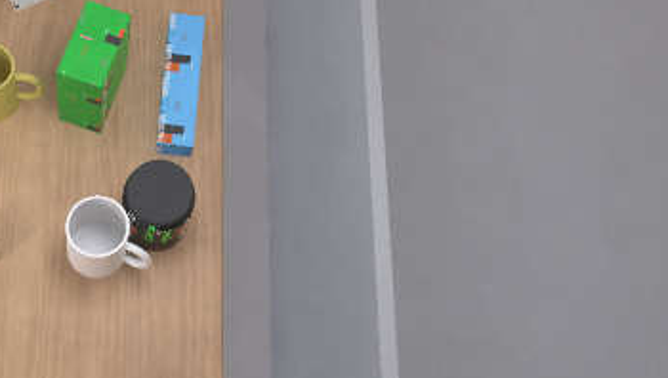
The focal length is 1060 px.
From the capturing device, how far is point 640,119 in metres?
2.32

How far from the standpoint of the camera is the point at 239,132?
2.12 meters

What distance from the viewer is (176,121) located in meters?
1.39

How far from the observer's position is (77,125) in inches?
54.76

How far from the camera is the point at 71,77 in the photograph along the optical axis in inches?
49.08

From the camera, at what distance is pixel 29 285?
1.32 metres

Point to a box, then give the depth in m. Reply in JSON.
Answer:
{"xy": [92, 65], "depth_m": 1.256}

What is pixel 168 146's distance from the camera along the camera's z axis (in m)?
1.38

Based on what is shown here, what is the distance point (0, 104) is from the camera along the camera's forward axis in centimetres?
132.2
